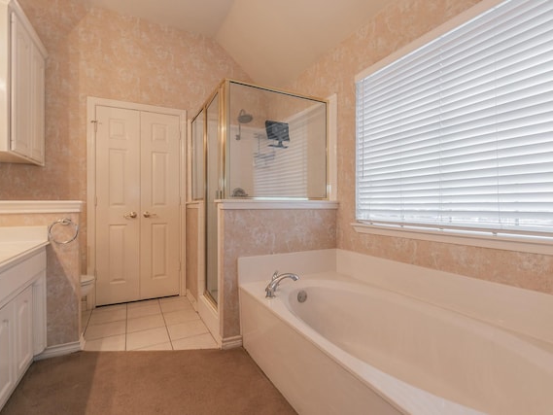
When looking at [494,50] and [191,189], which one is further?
[191,189]

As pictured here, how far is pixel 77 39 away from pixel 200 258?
2426mm

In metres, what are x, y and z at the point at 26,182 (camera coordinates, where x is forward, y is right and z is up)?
(2.70, -2.22, 0.23)

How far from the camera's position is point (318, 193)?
2539 mm

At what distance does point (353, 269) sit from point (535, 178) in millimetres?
1316

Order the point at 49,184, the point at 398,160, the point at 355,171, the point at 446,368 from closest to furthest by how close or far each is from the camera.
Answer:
the point at 446,368 < the point at 398,160 < the point at 355,171 < the point at 49,184

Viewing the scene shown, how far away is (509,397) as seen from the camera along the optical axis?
109cm

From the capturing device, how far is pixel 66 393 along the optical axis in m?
1.63

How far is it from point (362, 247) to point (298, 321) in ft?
3.16

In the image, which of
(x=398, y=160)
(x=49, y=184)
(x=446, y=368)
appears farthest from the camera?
(x=49, y=184)

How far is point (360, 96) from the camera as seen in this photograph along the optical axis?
2.20 m

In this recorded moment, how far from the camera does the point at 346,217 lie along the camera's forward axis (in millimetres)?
2353

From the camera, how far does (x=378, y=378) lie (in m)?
0.93

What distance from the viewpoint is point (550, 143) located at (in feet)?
3.82

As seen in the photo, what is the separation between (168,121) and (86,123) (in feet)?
2.49

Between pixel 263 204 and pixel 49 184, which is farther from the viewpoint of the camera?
pixel 49 184

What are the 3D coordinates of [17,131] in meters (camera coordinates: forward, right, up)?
(2.17, -1.85, 0.54)

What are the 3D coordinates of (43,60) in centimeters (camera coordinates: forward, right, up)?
(272, -210, 132)

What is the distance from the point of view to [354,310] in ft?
6.15

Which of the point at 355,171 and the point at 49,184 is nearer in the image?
the point at 355,171

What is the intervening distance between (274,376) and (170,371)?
0.67 metres

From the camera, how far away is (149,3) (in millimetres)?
2937

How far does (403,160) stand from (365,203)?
1.47 ft
